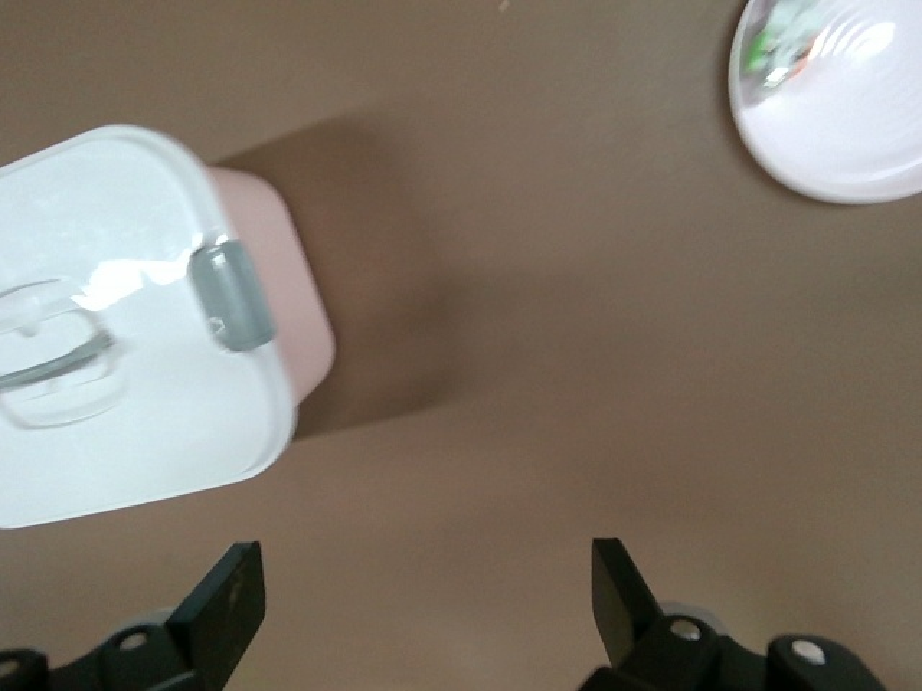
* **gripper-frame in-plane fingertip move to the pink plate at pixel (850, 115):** Right: 10.9 inches; up: 7.6 inches
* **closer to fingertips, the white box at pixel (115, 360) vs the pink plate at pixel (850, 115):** The white box
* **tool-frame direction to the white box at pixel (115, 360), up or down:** Up
